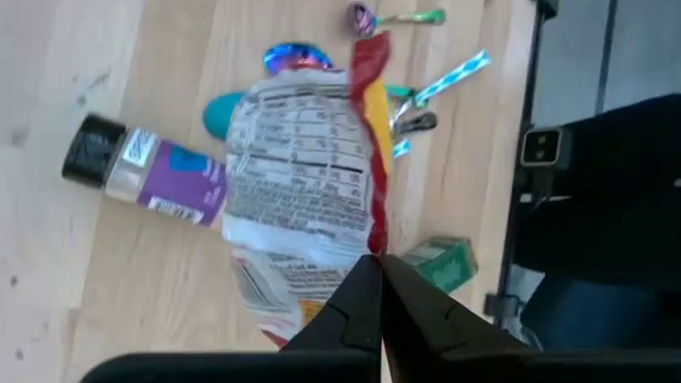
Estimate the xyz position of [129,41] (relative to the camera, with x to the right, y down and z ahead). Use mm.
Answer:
(-145, -103, 264)

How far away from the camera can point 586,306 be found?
1.076 meters

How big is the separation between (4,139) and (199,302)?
0.533ft

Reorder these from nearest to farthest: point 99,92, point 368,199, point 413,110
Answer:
point 368,199 → point 99,92 → point 413,110

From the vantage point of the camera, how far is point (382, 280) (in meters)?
0.088

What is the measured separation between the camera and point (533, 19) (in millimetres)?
487

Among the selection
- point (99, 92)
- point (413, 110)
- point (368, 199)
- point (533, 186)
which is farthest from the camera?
point (533, 186)

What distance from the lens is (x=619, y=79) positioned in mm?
2236

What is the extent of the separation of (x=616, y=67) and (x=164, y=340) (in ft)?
8.876

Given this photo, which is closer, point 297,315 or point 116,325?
point 297,315

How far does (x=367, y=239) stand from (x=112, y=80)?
0.777 ft

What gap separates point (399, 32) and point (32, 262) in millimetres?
351

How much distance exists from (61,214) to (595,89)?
2513 mm

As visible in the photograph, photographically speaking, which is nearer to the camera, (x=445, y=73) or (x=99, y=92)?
(x=99, y=92)

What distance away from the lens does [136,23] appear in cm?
26.6

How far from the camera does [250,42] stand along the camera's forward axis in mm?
307

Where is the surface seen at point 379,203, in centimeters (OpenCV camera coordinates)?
(1.1, 0.4, 11.2)

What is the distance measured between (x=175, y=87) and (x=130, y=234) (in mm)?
110

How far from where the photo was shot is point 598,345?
3.555 ft

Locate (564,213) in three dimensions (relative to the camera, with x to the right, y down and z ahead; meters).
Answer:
(0.454, 0.045, 0.776)

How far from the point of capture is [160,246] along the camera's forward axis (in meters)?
0.276

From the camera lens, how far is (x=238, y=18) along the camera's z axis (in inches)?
11.86

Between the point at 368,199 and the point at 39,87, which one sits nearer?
the point at 368,199
